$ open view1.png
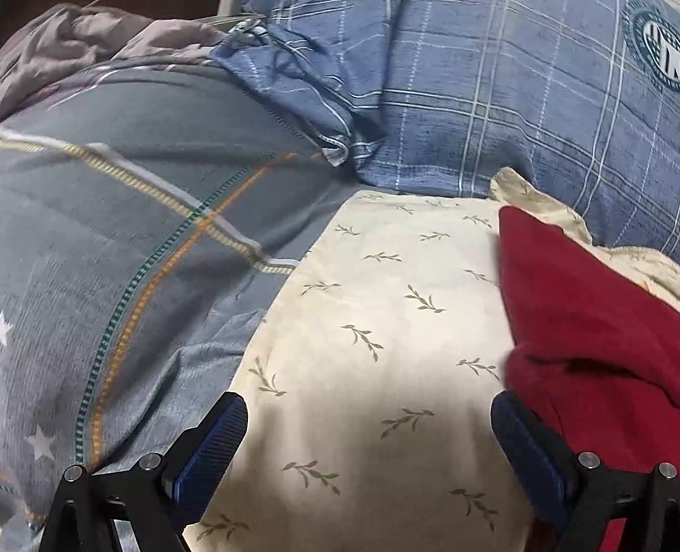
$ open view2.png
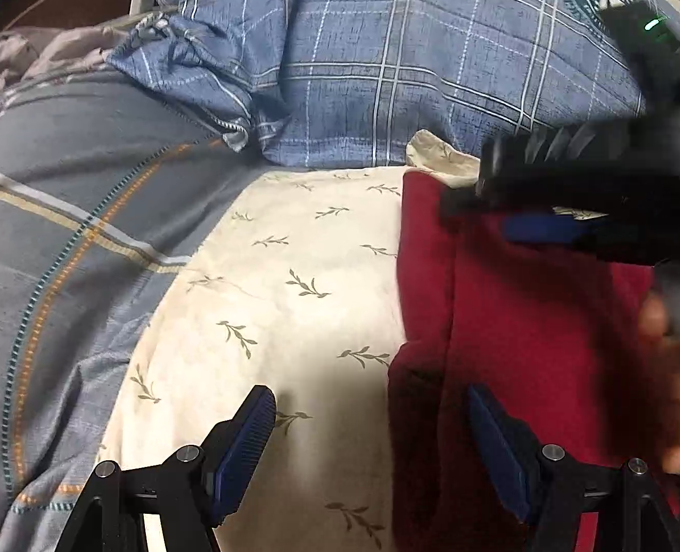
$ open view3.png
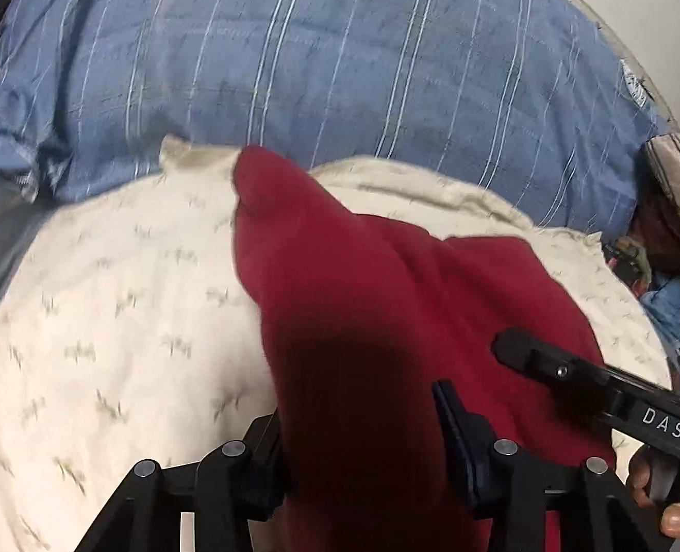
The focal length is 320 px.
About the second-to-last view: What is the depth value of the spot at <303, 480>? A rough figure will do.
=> About 10 centimetres.
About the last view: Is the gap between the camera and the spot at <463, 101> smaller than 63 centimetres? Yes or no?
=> Yes.
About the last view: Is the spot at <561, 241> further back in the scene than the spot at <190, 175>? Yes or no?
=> Yes.
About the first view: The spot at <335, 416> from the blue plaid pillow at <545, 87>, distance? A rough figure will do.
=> Just about 37 centimetres.
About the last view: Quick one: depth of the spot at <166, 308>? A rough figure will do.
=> Its depth is about 17 centimetres.
